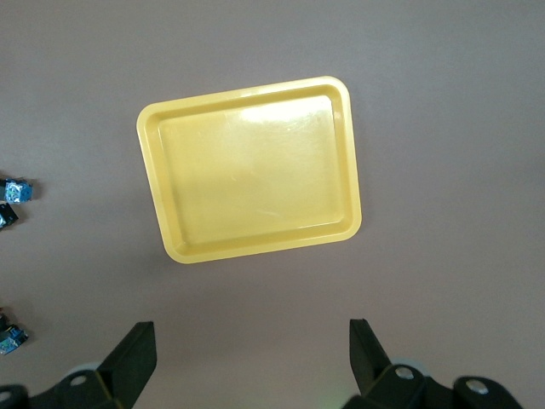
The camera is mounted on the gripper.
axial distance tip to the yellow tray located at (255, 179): 16 inches.
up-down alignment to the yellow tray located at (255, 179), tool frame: 2 inches up.
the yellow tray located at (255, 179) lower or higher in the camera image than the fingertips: Higher.
